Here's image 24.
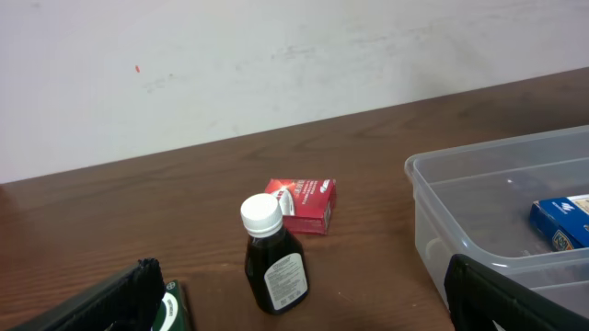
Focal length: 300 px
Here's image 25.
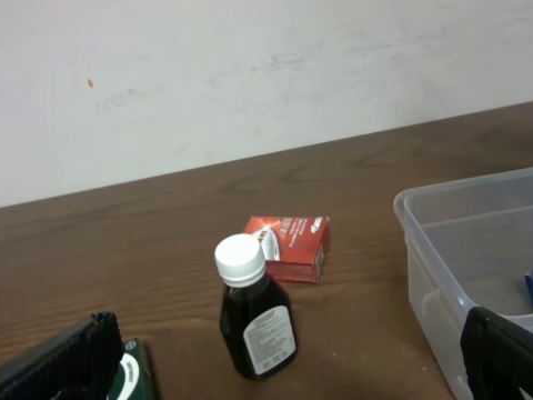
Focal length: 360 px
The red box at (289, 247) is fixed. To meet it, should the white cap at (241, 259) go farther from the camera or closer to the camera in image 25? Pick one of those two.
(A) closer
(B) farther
B
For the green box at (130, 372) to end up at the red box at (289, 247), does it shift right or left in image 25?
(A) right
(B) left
A
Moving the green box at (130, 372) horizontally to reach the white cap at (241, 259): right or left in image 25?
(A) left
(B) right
B
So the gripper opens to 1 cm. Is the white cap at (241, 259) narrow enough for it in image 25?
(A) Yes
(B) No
B
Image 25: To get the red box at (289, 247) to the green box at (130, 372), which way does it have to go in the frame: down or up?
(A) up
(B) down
B
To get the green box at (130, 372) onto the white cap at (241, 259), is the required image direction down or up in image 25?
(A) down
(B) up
B
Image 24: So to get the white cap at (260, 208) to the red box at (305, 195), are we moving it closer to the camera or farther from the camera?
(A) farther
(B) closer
A
